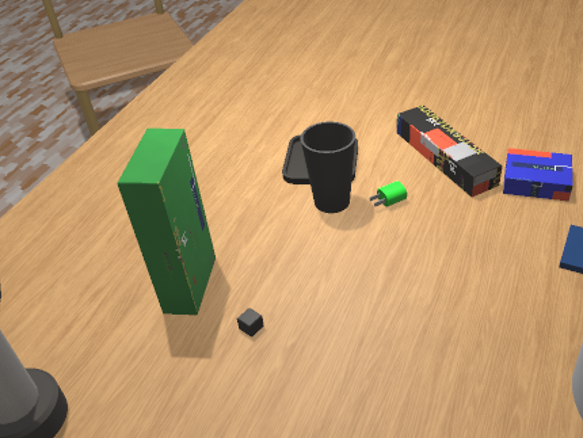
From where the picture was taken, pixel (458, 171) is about 0.831 m away.
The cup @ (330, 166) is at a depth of 0.768 m.
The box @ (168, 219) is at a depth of 0.624 m.
